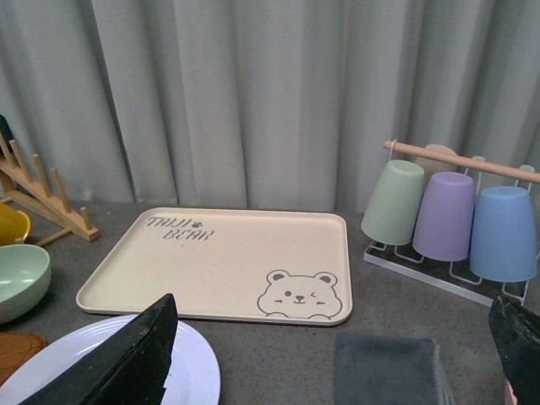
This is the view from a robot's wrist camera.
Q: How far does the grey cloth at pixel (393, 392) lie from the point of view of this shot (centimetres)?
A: About 39.5 cm from the camera.
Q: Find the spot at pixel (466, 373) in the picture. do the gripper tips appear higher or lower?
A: The gripper tips are higher in the picture.
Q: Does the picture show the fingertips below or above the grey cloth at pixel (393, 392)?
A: In the picture, the fingertips are above the grey cloth at pixel (393, 392).
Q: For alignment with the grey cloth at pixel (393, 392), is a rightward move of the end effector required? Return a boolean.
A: True
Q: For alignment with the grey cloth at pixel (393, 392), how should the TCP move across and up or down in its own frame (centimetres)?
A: It's 9.4 cm to the right and 28.5 cm down in the gripper's frame.
